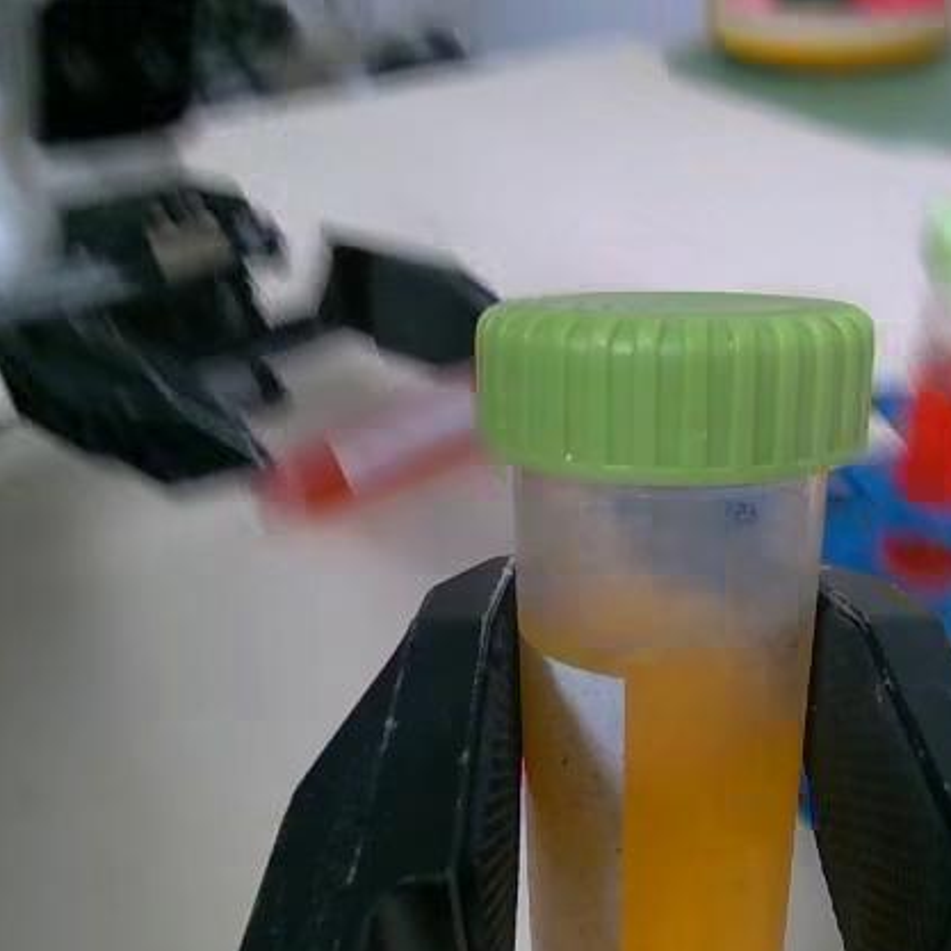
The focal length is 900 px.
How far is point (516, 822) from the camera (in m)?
0.077
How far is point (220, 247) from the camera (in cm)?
21.6
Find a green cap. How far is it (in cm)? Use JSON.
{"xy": [603, 388], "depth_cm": 6.8}
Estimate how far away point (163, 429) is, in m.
0.158
